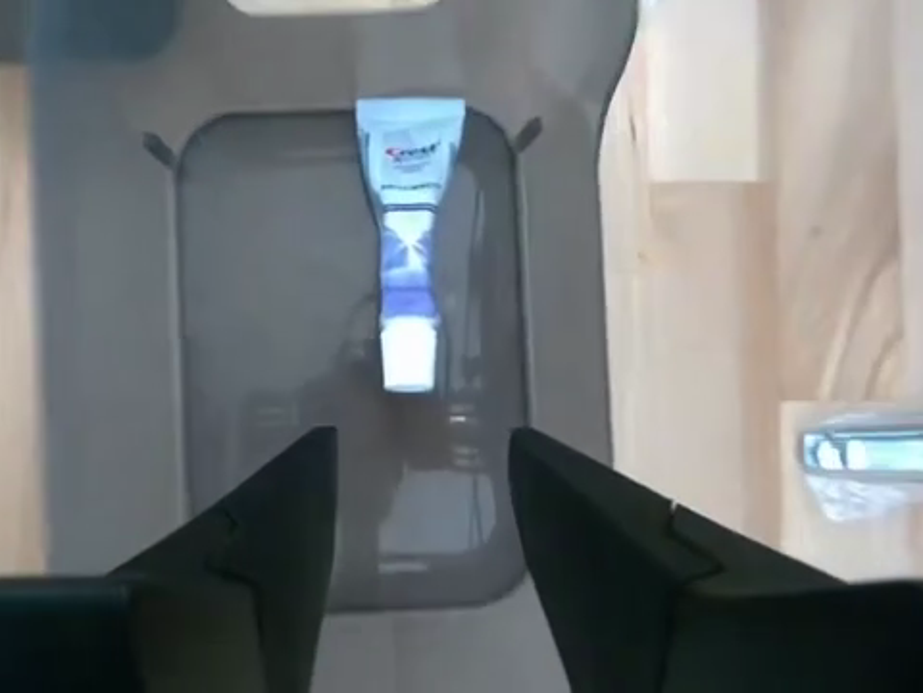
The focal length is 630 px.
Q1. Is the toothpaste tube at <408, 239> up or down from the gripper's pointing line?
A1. Up

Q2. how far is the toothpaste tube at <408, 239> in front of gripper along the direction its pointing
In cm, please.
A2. Roughly 9.0 centimeters

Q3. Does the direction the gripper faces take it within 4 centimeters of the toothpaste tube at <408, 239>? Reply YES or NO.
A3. YES

